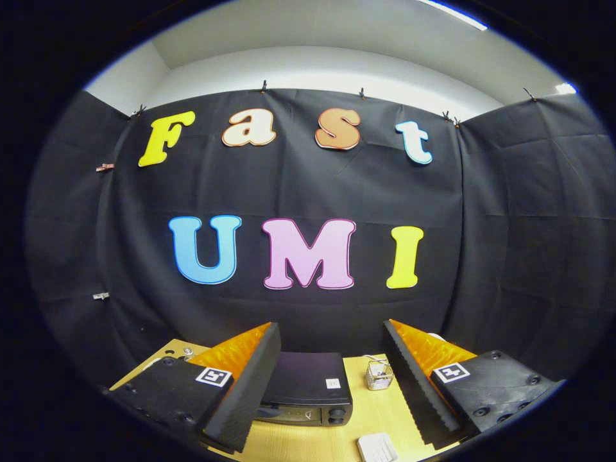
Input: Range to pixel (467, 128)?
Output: approx. 30.7 inches
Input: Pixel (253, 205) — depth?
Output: approx. 33.1 inches
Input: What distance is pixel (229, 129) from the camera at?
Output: approx. 33.1 inches
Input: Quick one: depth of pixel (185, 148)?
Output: approx. 32.4 inches
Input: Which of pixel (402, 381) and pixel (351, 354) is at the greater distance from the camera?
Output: pixel (351, 354)
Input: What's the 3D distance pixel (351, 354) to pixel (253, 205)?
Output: approx. 34.6 inches
